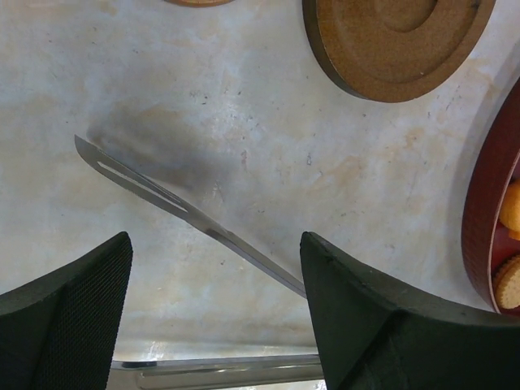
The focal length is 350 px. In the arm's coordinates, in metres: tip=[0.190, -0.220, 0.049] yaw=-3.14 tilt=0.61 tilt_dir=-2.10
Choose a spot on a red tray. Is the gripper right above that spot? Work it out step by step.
Red tray: at (517, 153)
Where the gripper would land: (190, 208)
Error right in the image ≈ 0.193 m
Error up in the image ≈ 0.022 m
Image right, in the arm's axes = (cos(yaw), sin(yaw)) = (cos(-3.14), sin(-3.14)) = (-1.000, -0.002)
Image up, in the arm's axes = (-sin(yaw), cos(yaw)) = (0.002, -1.000)
Move = error right × image right + error up × image up = 0.193 × (-1.000, -0.002) + 0.022 × (0.002, -1.000) = (-0.193, -0.022) m
Goal = tip + move = (0.190, -0.220) + (-0.193, -0.022) = (-0.003, -0.242) m
Distance to move = √((-0.193)² + (-0.022)²) = 0.194 m
Lined up (within 0.02 m)? 0.194 ≥ 0.02, so no
